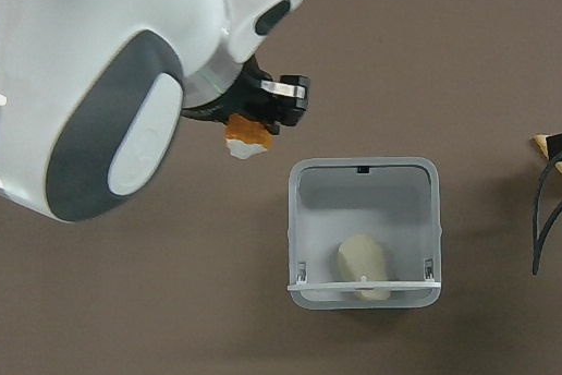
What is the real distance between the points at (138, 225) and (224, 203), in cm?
10.2
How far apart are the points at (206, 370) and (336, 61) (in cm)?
38.4
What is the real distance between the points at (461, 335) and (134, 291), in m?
0.37
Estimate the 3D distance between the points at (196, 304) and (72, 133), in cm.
51.0
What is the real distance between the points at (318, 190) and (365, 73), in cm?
14.9
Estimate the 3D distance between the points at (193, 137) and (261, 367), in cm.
27.7
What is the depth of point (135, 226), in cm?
85.3
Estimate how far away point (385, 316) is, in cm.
84.2
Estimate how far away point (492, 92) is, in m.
0.87
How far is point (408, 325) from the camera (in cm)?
84.1
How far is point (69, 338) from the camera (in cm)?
83.9
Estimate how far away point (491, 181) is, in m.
0.86
